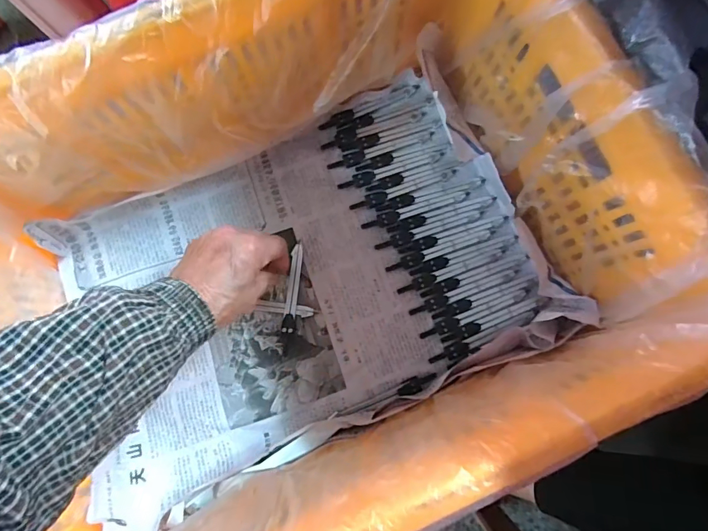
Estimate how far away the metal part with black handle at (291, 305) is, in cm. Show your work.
Opposite edges: (299, 242), (285, 354)
True size: about 11.4 cm
Apparent size = sqrt((299 - 285)^2 + (354 - 242)^2) = 113 px
Focal length: about 420 px
Depth = focal length * true size / apparent size = 420 * 11.4 / 113 = 42.4 cm
